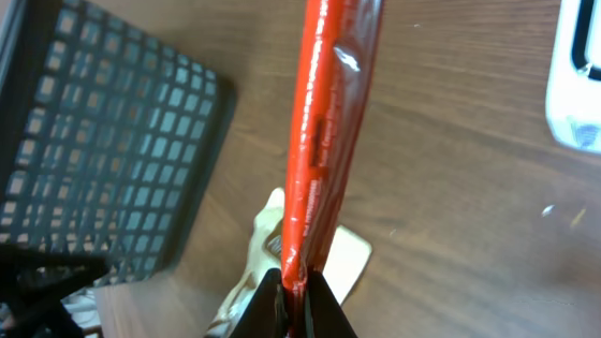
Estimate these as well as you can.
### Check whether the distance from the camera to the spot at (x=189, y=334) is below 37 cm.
no

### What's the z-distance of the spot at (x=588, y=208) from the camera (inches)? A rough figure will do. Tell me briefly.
The range from the camera to the spot at (x=588, y=208) is 8 in.

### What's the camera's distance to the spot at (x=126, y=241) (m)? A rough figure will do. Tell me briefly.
The z-distance from the camera to the spot at (x=126, y=241) is 0.48 m.

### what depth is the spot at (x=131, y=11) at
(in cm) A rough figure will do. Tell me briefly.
The z-distance from the camera to the spot at (x=131, y=11) is 74 cm.

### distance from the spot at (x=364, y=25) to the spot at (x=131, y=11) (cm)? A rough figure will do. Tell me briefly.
As the crow flies, the spot at (x=364, y=25) to the spot at (x=131, y=11) is 83 cm.

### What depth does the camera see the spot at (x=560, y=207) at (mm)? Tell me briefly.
From the viewpoint of this photo, the spot at (x=560, y=207) is 226 mm away.

